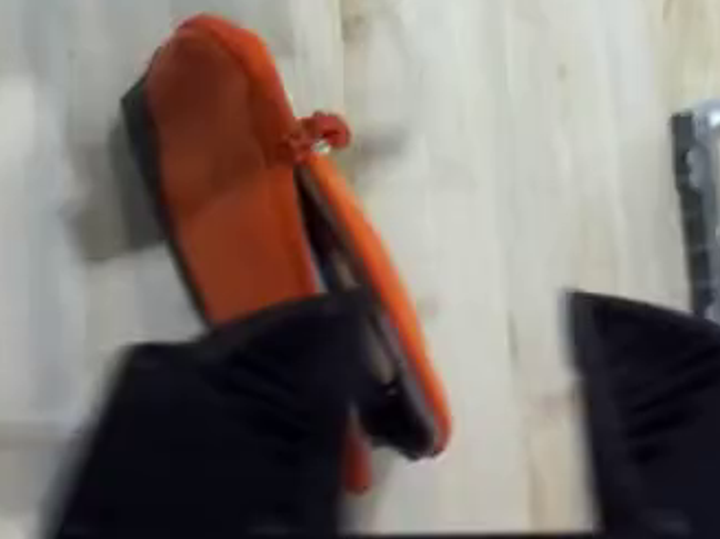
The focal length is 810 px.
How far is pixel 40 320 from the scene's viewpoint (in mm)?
393

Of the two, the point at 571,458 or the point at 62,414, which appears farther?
the point at 571,458

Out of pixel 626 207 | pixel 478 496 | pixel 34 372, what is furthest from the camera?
pixel 626 207

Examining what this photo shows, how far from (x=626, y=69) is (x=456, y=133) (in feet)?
0.457

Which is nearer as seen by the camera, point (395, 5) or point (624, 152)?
point (395, 5)

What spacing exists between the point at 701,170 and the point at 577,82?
0.098 meters

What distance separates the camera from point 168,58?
37.4 cm

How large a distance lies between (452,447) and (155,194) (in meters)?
0.208

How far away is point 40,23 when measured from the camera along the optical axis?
1.332 ft

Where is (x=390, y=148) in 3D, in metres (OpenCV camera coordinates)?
(0.018, -0.069, 0.458)

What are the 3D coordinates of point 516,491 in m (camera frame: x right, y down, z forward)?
(0.090, 0.128, 0.462)

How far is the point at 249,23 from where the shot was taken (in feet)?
1.440

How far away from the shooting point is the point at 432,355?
453 millimetres

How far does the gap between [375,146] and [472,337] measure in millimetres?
123

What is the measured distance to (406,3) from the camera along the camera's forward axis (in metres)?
0.470

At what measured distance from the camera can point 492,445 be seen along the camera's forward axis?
0.460m

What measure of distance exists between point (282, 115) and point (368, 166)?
0.399 feet

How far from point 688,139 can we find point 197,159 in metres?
0.329

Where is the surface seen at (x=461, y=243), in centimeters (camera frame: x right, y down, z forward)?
(5.9, -1.5, 46.6)

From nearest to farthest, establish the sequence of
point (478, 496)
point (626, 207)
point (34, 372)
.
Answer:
point (34, 372) < point (478, 496) < point (626, 207)

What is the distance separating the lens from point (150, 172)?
1.321ft

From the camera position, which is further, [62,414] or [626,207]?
[626,207]

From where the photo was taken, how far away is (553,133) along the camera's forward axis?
495mm
